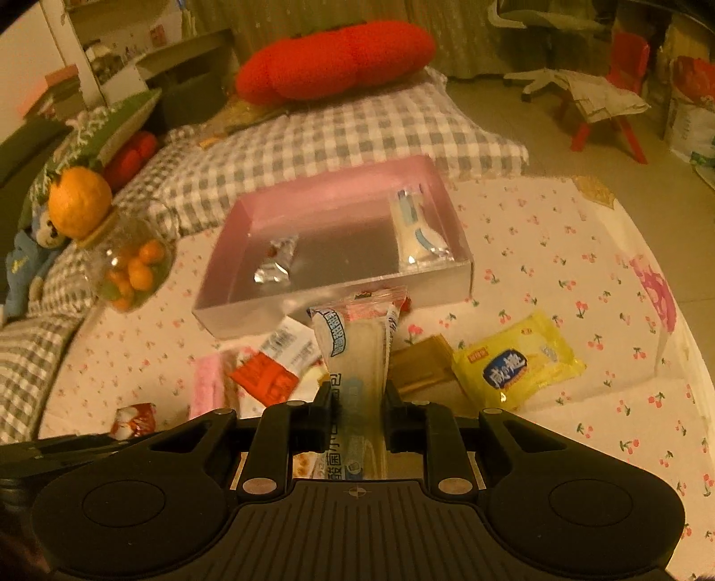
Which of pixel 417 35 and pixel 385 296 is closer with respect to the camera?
pixel 385 296

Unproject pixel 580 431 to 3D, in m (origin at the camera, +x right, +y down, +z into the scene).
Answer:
(0.157, 0.088, 0.187)

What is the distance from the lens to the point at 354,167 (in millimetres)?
386

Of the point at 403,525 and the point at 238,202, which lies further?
the point at 238,202

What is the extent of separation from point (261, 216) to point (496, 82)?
6.243 feet

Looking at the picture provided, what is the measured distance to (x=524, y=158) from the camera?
38.0 cm

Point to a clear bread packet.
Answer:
(358, 358)

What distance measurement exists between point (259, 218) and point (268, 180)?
5.6 cm

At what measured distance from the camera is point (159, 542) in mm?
36

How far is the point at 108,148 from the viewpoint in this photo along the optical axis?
20.61 inches

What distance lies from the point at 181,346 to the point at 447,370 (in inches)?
11.10

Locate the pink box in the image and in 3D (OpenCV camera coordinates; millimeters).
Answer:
(340, 273), at (-18, -35, 336)

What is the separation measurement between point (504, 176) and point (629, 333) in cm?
26.3

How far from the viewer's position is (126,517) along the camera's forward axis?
0.127 feet

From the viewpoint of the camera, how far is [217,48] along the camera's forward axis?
4.681ft

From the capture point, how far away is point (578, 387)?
0.678 feet

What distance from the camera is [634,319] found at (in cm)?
22.3

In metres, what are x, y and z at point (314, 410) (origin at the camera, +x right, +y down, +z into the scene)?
(-0.014, 0.031, 0.098)

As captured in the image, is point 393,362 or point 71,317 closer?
point 393,362
